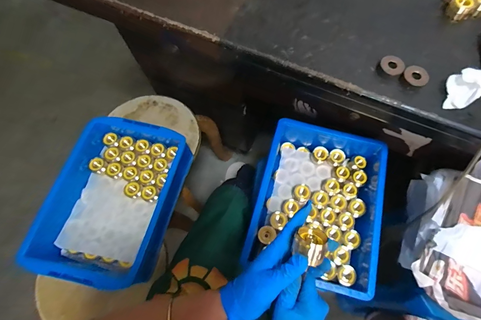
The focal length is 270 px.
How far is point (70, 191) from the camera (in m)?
0.580
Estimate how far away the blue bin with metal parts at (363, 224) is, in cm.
62.0
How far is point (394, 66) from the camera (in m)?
0.445
